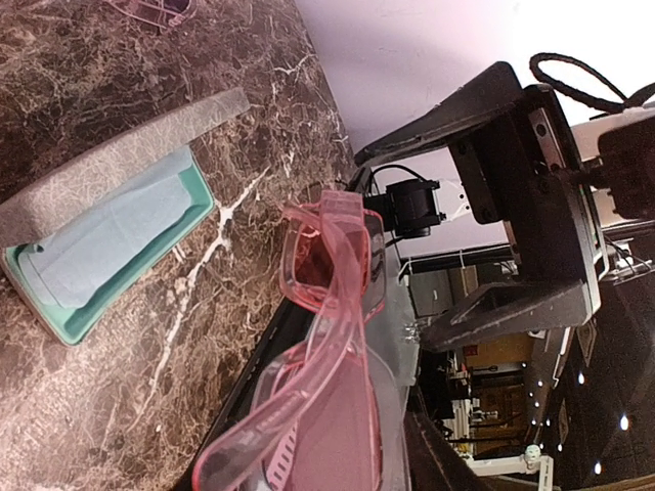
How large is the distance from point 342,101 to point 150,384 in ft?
2.061

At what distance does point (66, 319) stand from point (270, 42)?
42.5 cm

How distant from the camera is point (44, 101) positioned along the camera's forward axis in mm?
153

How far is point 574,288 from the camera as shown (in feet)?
0.414

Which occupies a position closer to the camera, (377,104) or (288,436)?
(288,436)

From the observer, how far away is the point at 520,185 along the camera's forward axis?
0.515 ft

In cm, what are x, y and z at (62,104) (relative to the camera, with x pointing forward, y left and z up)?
(16.5, 15.9, 8.8)

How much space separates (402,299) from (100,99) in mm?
757

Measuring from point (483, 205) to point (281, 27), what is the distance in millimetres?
450

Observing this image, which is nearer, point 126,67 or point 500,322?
point 500,322

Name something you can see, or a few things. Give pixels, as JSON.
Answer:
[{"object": "sunglasses", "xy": [333, 276]}]

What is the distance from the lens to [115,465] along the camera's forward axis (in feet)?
0.523

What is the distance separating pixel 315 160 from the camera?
1.623ft

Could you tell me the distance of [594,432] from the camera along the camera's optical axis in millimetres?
2971

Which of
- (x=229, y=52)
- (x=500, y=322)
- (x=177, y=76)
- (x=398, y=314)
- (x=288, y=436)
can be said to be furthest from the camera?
(x=398, y=314)

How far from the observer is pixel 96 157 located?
0.356 ft

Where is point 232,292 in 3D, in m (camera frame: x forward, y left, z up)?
(0.296, 0.074, -0.039)

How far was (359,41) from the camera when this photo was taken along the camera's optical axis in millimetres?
600
